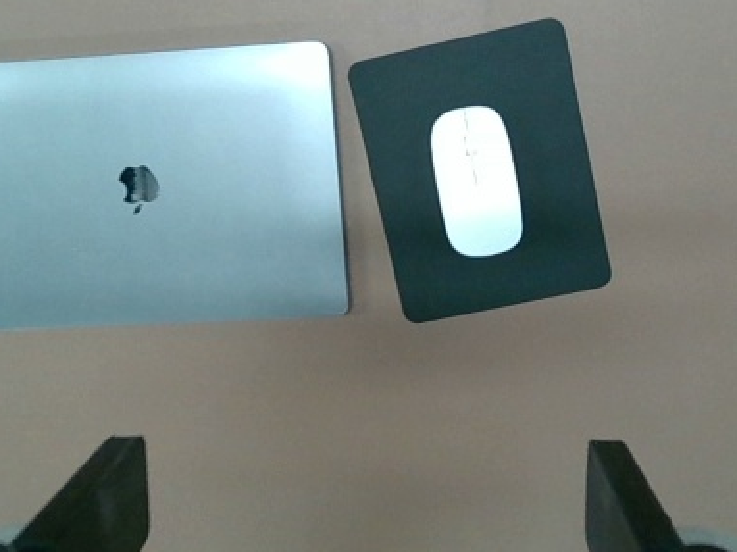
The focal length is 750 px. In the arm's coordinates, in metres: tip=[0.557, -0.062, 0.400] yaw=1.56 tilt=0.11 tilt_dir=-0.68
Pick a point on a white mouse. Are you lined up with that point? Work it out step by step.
White mouse: pixel (472, 156)
Going straight down, the gripper lands at: (439, 163)
Error right in the picture ≈ 0.025 m
Error up in the picture ≈ 0.005 m
Picture right, in the arm's axes = (cos(yaw), sin(yaw)) = (cos(1.56), sin(1.56)) = (0.011, 1.000)
Picture up, in the arm's axes = (-sin(yaw), cos(yaw)) = (-1.000, 0.011)
Move = error right × picture right + error up × picture up = 0.025 × (0.011, 1.000) + 0.005 × (-1.000, 0.011) = (-0.005, 0.025) m
Target = tip + move = (0.557, -0.062) + (-0.005, 0.025) = (0.552, -0.037) m
Distance to move = √((-0.005)² + 0.025²) = 0.025 m
Lined up (within 0.02 m)? 0.025 ≥ 0.02, so no
